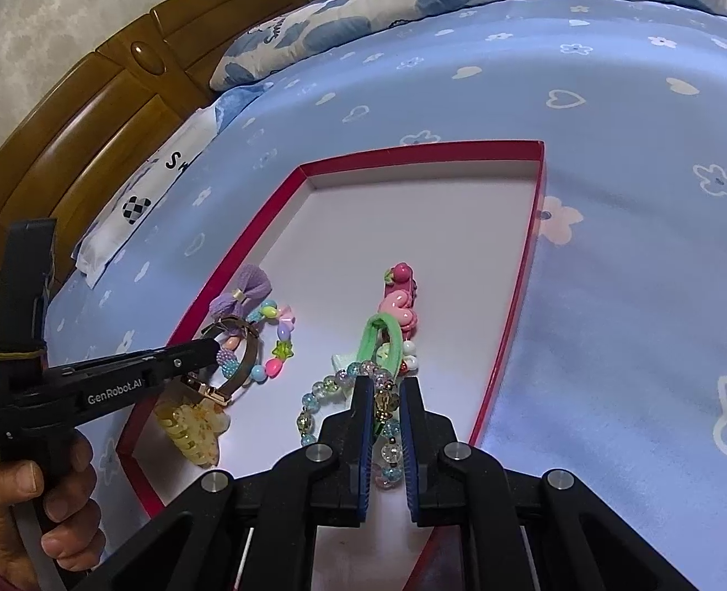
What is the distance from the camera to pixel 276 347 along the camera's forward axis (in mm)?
200

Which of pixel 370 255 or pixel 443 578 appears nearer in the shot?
pixel 443 578

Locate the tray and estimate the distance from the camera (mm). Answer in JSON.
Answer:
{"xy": [419, 151], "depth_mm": 225}

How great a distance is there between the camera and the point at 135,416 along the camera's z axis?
0.193 m

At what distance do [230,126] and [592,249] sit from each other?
83.2 centimetres

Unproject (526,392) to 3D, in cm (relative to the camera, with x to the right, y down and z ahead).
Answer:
(6.6, 4.0, 12.4)

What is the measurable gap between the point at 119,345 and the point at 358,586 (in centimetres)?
37.5

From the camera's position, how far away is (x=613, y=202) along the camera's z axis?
151mm

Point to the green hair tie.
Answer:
[384,339]

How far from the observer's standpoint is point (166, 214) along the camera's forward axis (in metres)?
0.553

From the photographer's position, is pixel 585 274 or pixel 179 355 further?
pixel 179 355

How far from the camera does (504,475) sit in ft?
0.212

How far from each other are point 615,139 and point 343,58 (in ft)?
2.152

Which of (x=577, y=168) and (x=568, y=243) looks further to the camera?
(x=577, y=168)

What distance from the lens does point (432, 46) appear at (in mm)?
435

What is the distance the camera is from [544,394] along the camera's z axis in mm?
119

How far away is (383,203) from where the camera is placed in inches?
9.42

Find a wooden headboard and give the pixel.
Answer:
(99,113)

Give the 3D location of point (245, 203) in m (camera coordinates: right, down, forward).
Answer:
(-0.138, -0.106, 0.370)

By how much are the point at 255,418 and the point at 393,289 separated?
10.5cm

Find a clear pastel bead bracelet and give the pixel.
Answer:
(320, 389)
